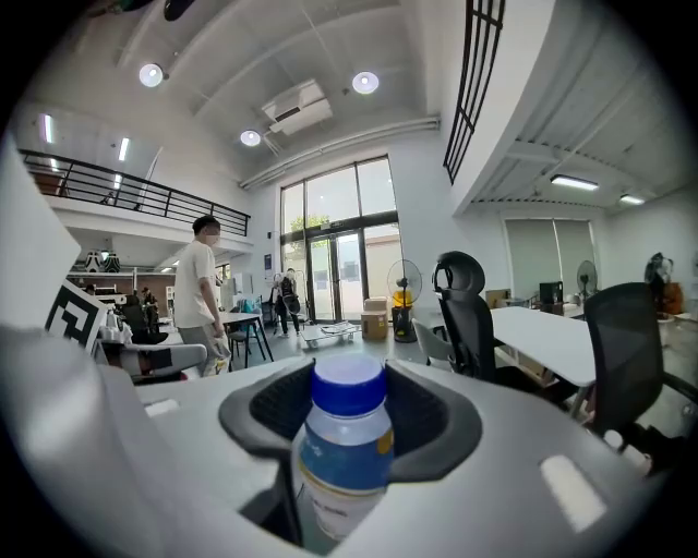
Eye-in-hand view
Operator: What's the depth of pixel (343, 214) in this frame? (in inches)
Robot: About 173.2 in
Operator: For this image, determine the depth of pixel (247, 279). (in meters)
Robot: About 4.788 m
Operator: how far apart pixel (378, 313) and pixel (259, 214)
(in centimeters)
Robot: About 495.3 cm
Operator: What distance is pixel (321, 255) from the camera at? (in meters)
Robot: About 4.531 m
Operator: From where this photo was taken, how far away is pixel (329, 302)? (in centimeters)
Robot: About 442.0 cm
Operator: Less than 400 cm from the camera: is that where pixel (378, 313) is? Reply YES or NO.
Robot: YES
